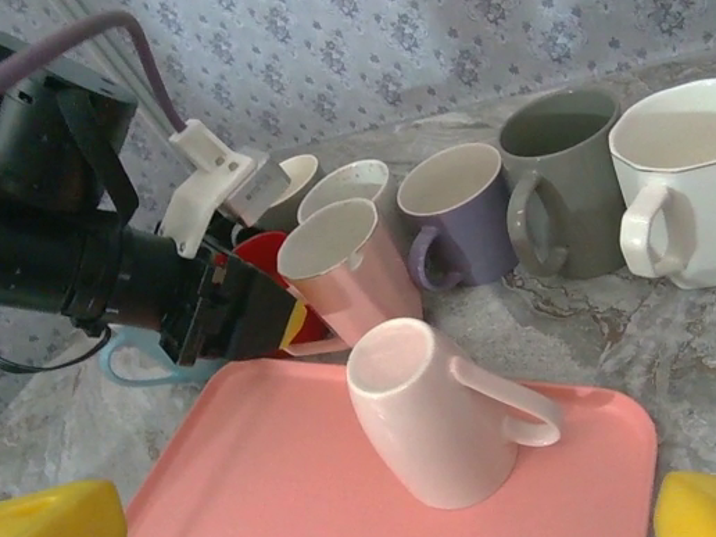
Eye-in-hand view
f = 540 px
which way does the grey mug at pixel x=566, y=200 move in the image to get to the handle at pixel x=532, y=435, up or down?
down
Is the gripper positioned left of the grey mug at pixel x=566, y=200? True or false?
true
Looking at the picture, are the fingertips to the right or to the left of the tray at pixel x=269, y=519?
right
